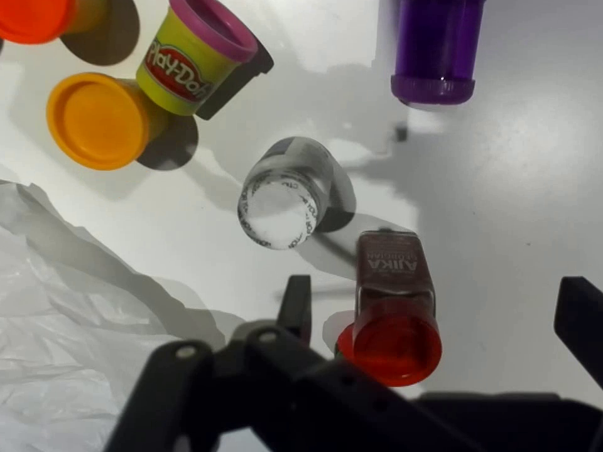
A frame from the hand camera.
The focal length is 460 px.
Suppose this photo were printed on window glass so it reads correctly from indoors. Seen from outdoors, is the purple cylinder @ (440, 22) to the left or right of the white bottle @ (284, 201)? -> left
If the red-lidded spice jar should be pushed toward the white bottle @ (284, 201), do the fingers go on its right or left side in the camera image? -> right
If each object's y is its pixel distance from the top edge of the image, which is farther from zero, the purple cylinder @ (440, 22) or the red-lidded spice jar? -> the red-lidded spice jar
